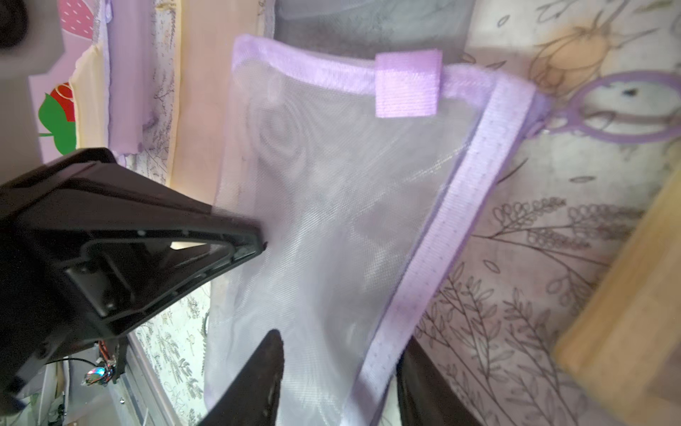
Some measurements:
1. Advance the TCP 7 cm along its approach direction: would it remain short of the pouch at (x=331, y=206)? Yes or no?
no
2. Vertical offset of the pouch at (x=331, y=206) w.r.t. gripper axis, tool frame. No need to be exact.
up by 4 cm
